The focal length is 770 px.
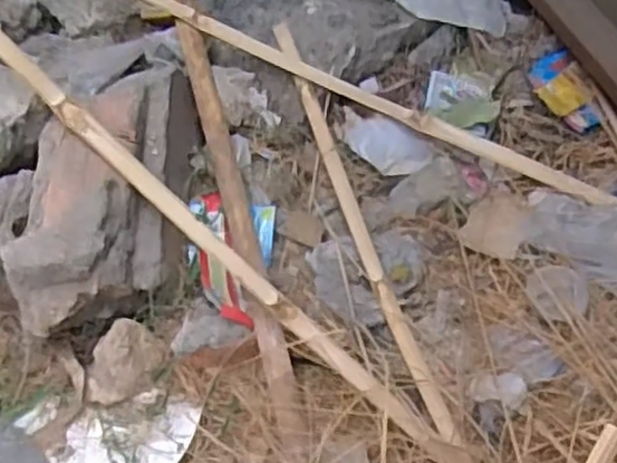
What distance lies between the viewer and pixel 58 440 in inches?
34.23

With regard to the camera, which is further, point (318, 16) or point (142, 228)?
point (318, 16)

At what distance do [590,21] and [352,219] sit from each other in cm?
42.5

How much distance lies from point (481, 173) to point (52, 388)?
581 mm

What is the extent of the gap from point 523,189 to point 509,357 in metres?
0.242

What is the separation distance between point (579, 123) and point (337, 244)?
0.369m

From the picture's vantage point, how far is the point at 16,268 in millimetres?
823

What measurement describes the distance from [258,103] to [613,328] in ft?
1.769

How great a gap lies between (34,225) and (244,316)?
25.7cm

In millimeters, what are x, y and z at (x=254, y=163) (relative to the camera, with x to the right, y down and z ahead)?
(-68, -87, 993)

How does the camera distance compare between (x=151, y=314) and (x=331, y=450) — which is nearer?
(x=331, y=450)

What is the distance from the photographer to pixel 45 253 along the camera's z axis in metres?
0.819

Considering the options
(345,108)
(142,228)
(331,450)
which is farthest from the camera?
(345,108)

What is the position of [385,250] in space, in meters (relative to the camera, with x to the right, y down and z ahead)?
(0.092, 0.023, 0.910)

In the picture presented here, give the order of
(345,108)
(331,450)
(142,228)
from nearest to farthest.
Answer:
1. (331,450)
2. (142,228)
3. (345,108)

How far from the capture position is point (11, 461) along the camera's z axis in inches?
33.80

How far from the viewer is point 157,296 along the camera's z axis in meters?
0.892

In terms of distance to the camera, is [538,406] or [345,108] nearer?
[538,406]

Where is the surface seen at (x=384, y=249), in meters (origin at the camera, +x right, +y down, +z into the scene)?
(0.091, 0.021, 0.912)

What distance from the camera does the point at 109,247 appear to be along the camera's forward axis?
0.832 m

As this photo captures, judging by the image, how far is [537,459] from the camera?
0.768 meters

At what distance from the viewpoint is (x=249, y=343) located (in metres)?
0.854

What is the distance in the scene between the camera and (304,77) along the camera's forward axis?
1.029m
